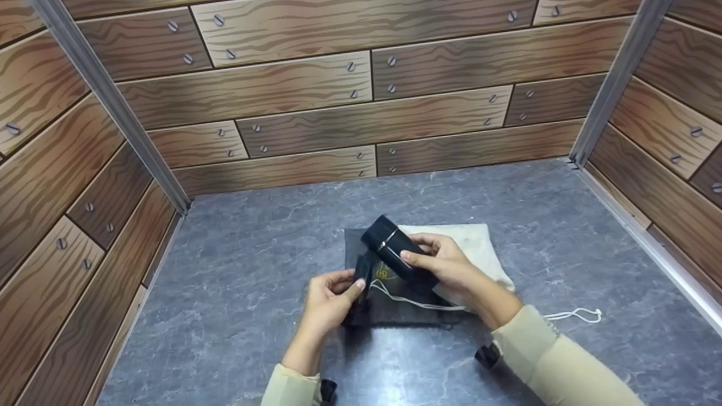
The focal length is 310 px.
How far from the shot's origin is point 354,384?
1.728 feet

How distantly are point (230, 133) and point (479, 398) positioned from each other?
0.78m

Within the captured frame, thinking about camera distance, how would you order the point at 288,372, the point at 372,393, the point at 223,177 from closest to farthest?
the point at 288,372 → the point at 372,393 → the point at 223,177

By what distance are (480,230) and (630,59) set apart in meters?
0.54

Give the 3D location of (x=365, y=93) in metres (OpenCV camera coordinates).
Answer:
(0.040, -0.252, 0.751)

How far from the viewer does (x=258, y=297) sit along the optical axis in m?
0.67

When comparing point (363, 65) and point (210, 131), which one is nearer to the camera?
point (363, 65)

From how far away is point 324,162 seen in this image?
0.89 meters

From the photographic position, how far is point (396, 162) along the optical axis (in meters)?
0.90

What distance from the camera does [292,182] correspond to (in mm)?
925

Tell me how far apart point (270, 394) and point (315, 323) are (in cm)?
10.6

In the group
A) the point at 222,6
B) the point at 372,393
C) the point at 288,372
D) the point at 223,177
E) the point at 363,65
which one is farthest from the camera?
the point at 223,177

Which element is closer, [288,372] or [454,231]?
[288,372]

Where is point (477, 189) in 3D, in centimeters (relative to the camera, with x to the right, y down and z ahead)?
(34.7, -1.9, 83.2)

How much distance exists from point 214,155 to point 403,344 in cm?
67.0

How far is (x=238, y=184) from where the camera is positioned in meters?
0.92

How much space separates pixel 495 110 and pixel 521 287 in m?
0.45

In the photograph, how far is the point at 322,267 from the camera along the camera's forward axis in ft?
2.31

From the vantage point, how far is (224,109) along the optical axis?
76.1 centimetres

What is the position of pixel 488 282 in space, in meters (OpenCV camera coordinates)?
(0.213, 0.132, 0.471)

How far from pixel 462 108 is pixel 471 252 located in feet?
1.25

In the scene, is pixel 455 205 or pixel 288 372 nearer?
pixel 288 372

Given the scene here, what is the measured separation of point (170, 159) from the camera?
0.85 meters
